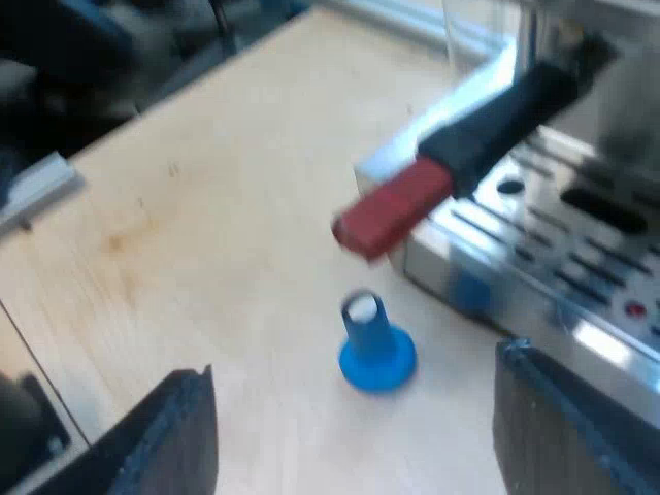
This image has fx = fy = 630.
Q1. Where along the depth axis is the point at 538,249, counting from the camera? Answer in a sentence.
A1. The point at 538,249 sits about 38.3 centimeters away.

Q2. I want to know how far the point at 188,385 is from the camera. Answer in a sentence.
A2. That's 10.0 centimeters.

Q3. How far is the point at 535,136 from me, looking through this camera? Tell me briefly.
A3. About 44.3 centimeters from the camera.

Q4. closer one? the point at 333,36 / the point at 471,276
Answer in a sentence.
A4. I'd say the point at 471,276.

Q5. Which has more distance from the camera: the point at 592,229 or the point at 100,281? Tell me briefly.
A5. The point at 100,281, I'd say.

